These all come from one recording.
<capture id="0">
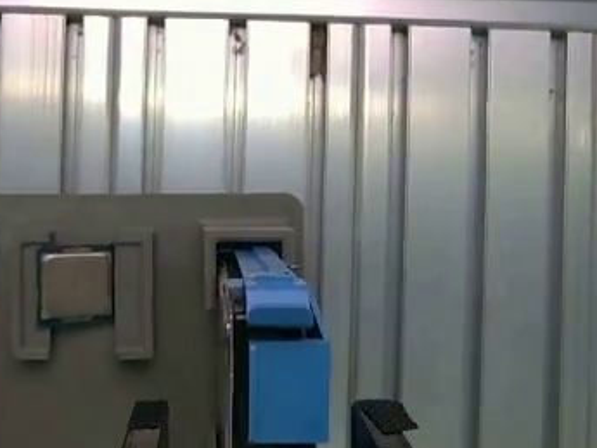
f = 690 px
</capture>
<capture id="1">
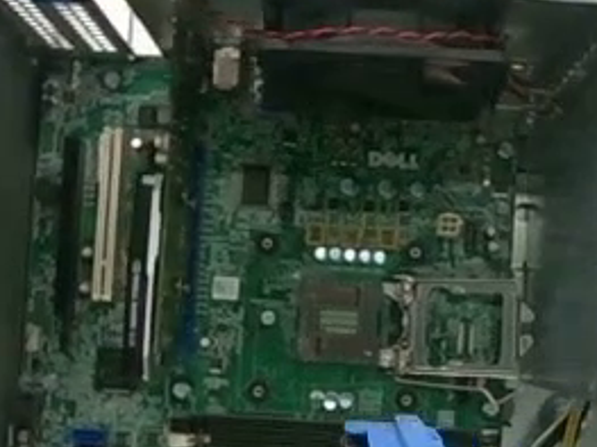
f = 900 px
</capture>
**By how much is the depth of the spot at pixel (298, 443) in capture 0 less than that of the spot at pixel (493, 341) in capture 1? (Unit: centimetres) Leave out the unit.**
26.5

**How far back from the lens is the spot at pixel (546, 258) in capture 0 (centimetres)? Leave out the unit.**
35.8

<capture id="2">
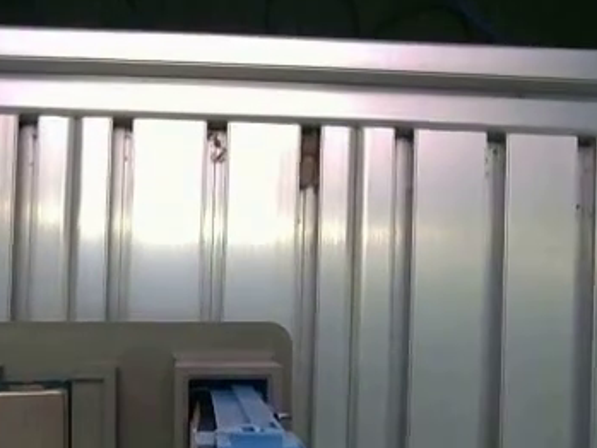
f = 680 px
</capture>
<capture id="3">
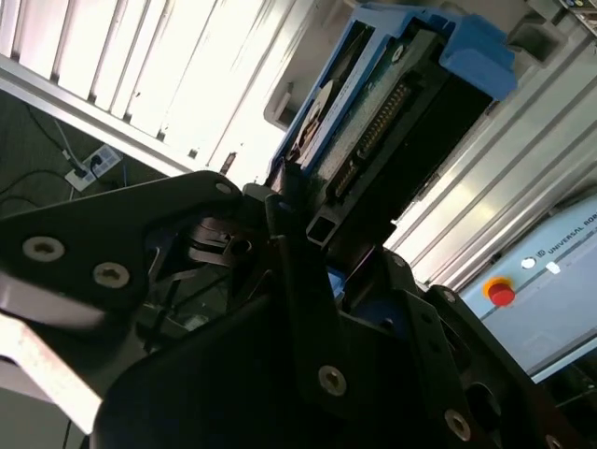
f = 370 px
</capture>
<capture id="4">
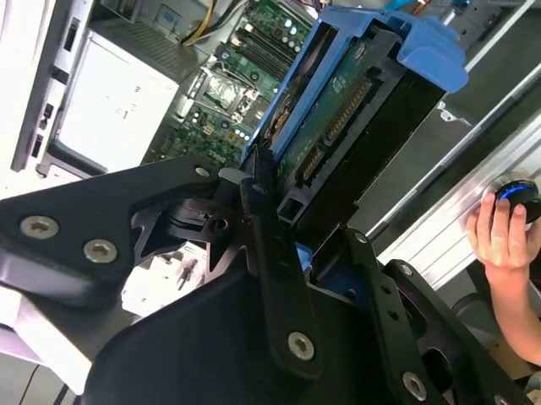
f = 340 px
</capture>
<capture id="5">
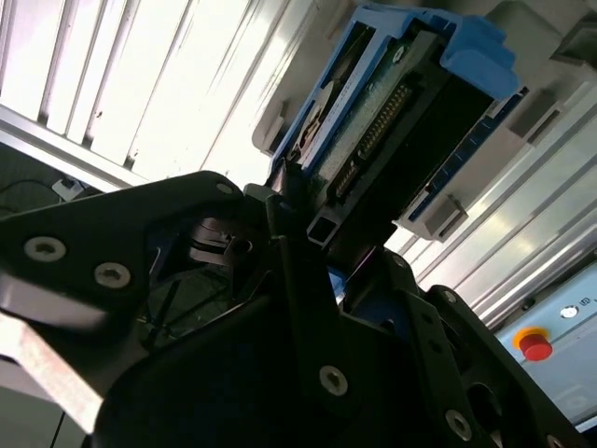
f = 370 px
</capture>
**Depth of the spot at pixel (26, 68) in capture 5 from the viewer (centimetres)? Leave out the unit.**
30.4

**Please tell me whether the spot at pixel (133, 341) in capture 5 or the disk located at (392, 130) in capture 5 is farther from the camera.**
disk located at (392, 130) in capture 5

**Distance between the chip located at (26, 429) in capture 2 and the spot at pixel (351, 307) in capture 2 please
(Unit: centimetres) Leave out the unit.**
14.3

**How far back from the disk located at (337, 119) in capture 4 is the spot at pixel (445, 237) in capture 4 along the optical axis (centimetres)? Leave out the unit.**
45.2

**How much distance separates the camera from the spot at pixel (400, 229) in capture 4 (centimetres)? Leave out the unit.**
33.8

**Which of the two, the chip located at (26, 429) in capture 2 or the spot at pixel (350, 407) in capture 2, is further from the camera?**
spot at pixel (350, 407) in capture 2

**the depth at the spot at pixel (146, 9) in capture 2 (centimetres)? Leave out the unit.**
113.4

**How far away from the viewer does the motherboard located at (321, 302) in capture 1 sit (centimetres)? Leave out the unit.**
45.2

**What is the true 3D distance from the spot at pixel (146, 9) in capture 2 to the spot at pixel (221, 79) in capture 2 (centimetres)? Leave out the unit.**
90.9

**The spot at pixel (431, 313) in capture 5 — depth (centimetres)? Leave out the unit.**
9.8

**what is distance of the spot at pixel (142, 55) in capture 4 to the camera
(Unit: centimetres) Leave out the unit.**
28.6

